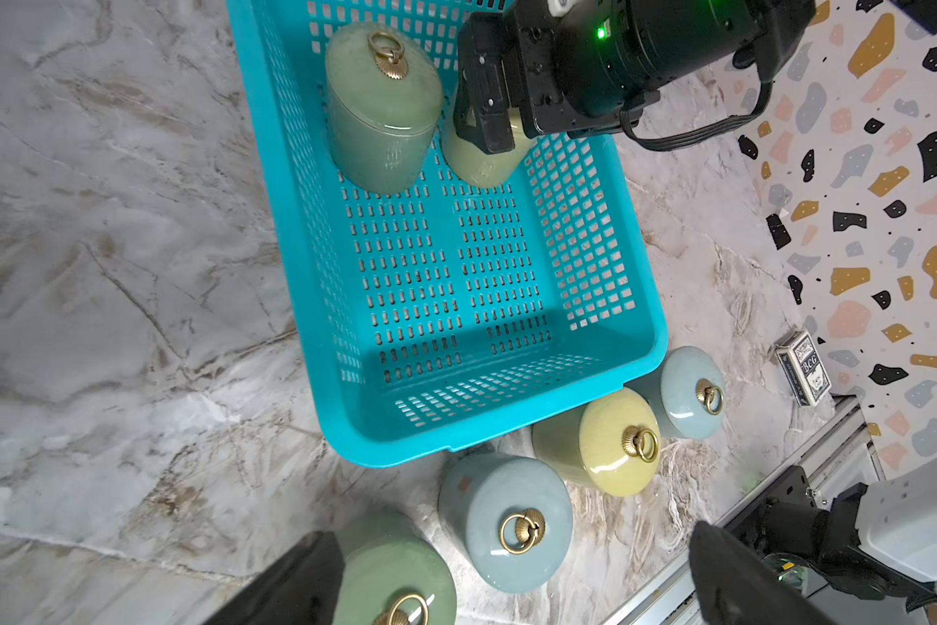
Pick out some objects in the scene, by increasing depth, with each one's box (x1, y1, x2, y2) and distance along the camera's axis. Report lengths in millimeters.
blue ceramic jar: [438, 452, 573, 594], 236 mm
green ceramic jar: [326, 22, 444, 195], 245 mm
blue ceramic jar: [626, 346, 726, 439], 324 mm
turquoise plastic basket: [228, 0, 667, 467], 332 mm
deck of cards: [776, 329, 831, 406], 536 mm

